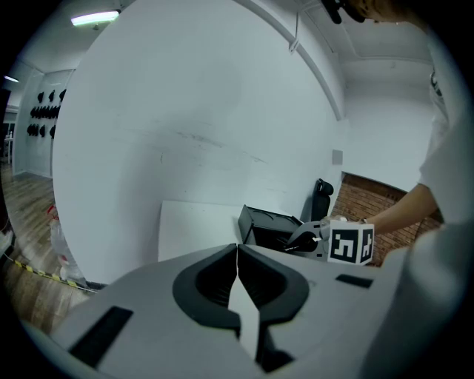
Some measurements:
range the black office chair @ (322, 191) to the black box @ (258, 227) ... 123 centimeters
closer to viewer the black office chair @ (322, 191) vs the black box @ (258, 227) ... the black box
